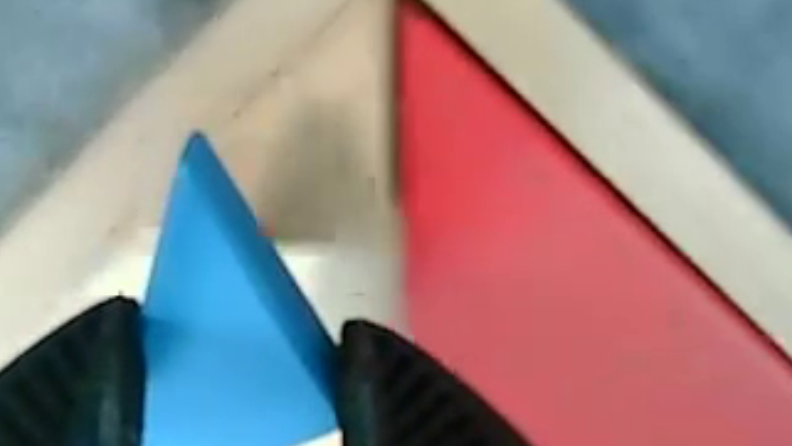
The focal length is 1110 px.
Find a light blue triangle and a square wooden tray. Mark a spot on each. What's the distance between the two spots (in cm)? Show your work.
Light blue triangle: pixel (220, 319), depth ≈ 11.7 cm
Square wooden tray: pixel (208, 77), depth ≈ 12.9 cm
Gap in the image plane ≈ 2.6 cm
Depth gap = 12.9 - 11.7 = 1.2 cm
Straight-line distance = sqrt(gap in the image plane^2 + depth gap^2) = sqrt(2.6^2 + 1.2^2) = 2.9 cm
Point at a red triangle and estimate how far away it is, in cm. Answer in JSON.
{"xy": [553, 314], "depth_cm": 13.5}
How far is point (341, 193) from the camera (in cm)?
13.2
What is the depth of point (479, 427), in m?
0.103
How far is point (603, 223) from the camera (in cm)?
13.0
